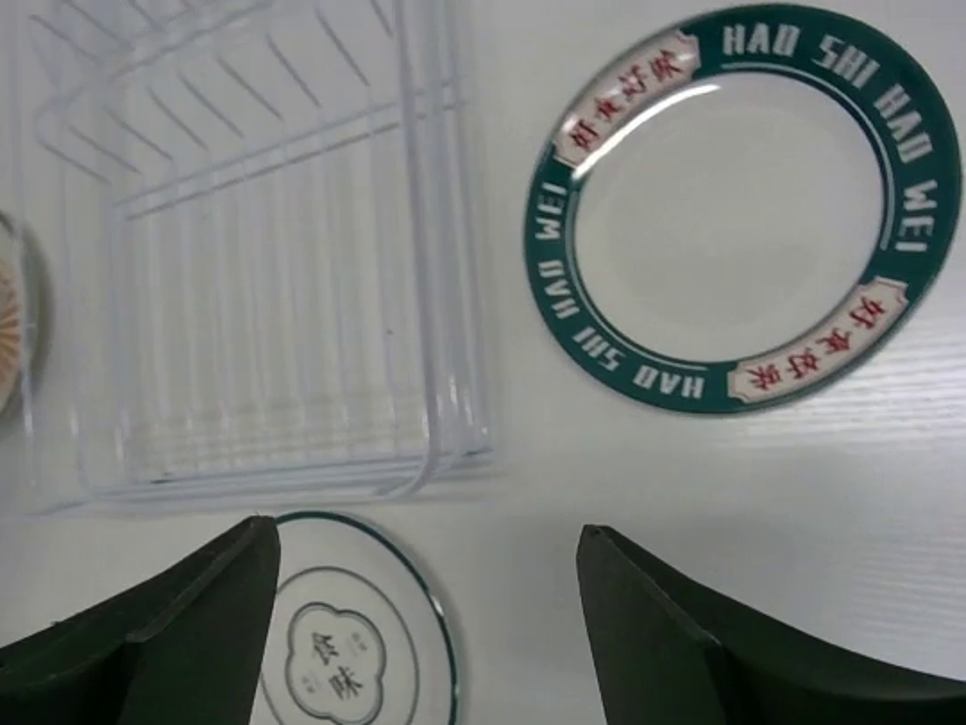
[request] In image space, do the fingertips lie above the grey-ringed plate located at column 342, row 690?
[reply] Yes.
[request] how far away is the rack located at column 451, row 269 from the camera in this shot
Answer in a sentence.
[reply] The rack located at column 451, row 269 lies at roughly 15.3 in from the camera.
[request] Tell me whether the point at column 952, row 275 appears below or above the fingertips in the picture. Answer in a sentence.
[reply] In the picture, the point at column 952, row 275 is above the fingertips.
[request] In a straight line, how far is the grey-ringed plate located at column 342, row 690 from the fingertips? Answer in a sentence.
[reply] The gap between the jaw tips and the grey-ringed plate located at column 342, row 690 is about 11.8 in.
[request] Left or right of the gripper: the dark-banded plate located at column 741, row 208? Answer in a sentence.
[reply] With the gripper as reference, the dark-banded plate located at column 741, row 208 sits to the right.
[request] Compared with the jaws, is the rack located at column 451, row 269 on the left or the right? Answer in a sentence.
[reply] The rack located at column 451, row 269 is positioned to the gripper's right.
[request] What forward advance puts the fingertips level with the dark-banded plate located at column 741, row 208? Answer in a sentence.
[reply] The forward offset of the dark-banded plate located at column 741, row 208 from the gripper's fingertips along the tool axis is 8.1 in.
